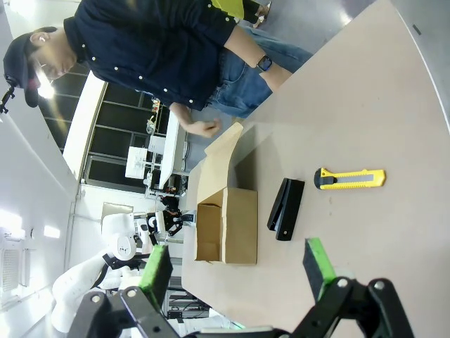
The physical length of the black stapler @ <286, 205> comes to roughly 11.9 cm.
To grasp the black stapler @ <286, 205>, the gripper must open about 5.0 cm.
The camera sees the box @ <227, 209> at a depth of 59.0 cm.
